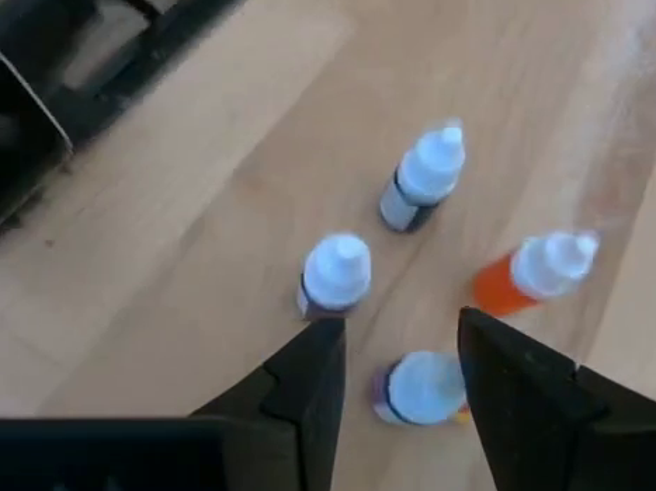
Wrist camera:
quick q: pixel 566,164 under 8 cm from the cam? No.
quick q: pixel 309,216 under 33 cm from the cam? Yes.
quick q: pixel 339,244 under 20 cm from the cam? Yes.
quick q: pixel 115,279 under 20 cm from the cam? Yes.
quick q: pixel 129,24 under 10 cm from the cam? No.
